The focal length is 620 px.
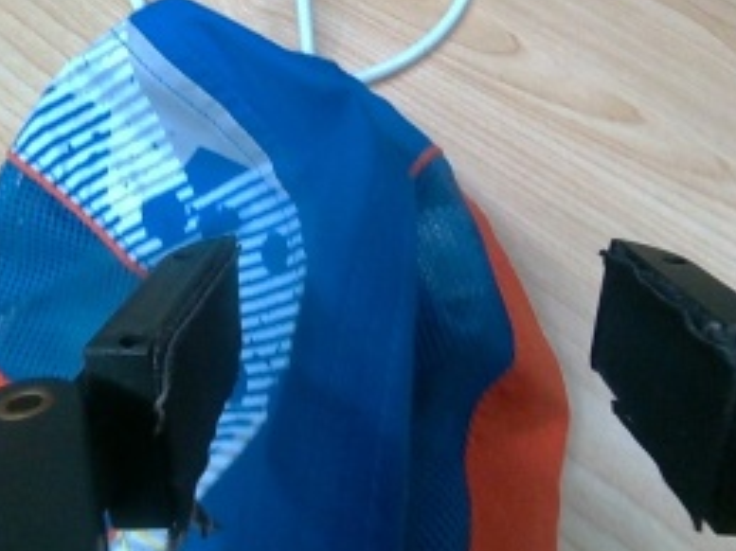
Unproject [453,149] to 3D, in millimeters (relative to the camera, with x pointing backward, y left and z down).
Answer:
(-215, -30, -44)

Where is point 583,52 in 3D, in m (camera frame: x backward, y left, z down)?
(-0.228, -0.080, -0.083)

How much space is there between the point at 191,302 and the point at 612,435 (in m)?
0.150

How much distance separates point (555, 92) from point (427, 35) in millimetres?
51

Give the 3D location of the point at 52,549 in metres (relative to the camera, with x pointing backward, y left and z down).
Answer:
(-0.048, 0.025, 0.021)

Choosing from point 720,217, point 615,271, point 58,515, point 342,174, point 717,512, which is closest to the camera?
point 58,515

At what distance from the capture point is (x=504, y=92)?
223 millimetres

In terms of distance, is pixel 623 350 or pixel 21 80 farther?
pixel 21 80

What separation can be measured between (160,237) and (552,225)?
12.6 centimetres

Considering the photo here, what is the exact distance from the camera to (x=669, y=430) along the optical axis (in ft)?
0.261

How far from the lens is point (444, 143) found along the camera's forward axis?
0.216 meters

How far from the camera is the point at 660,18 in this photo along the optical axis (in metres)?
0.234

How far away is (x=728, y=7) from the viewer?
235mm

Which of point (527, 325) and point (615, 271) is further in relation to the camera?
point (527, 325)

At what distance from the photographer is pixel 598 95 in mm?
223

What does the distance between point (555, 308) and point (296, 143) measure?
3.96 inches

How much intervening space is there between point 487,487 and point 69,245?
4.72 inches

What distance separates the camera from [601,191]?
0.693ft

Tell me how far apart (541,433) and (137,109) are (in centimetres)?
13.3

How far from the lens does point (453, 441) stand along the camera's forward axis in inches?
5.83

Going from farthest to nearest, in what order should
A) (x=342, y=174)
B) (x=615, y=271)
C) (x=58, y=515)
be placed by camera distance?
1. (x=342, y=174)
2. (x=615, y=271)
3. (x=58, y=515)

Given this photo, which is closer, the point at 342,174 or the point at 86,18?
the point at 342,174

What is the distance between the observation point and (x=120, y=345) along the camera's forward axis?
6.9 cm
